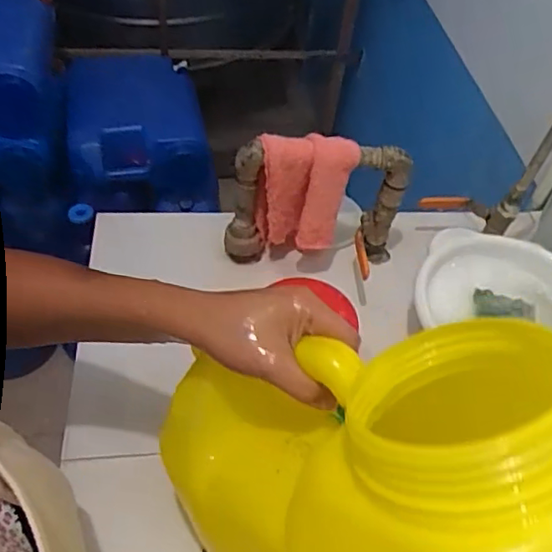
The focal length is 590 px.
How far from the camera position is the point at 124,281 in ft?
1.340

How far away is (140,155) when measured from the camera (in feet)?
4.270

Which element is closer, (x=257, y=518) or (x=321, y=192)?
(x=257, y=518)

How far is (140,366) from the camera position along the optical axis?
1.986 ft

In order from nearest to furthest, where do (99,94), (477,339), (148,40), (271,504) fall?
(477,339)
(271,504)
(99,94)
(148,40)

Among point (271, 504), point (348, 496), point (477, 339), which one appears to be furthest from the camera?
point (271, 504)

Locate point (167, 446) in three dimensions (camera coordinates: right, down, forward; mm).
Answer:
(-81, 127, 439)

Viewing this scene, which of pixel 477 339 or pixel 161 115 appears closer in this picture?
pixel 477 339

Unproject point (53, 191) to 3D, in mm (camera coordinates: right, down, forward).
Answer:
(-494, -187, 1310)

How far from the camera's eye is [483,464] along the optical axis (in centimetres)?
23.7

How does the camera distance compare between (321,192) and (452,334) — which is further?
(321,192)

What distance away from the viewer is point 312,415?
400mm

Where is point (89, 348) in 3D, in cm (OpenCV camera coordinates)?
(-19.4, 7.5, 61.4)

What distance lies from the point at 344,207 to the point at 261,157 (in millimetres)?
211

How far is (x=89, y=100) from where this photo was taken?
128.1 centimetres

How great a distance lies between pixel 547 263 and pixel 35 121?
101.7 centimetres

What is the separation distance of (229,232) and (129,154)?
0.682 metres

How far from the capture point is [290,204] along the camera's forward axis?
2.131 ft

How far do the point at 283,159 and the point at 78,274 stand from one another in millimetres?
275

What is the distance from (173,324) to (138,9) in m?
1.366

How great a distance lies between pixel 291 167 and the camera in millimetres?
600

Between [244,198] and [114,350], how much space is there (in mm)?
215

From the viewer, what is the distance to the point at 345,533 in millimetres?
293
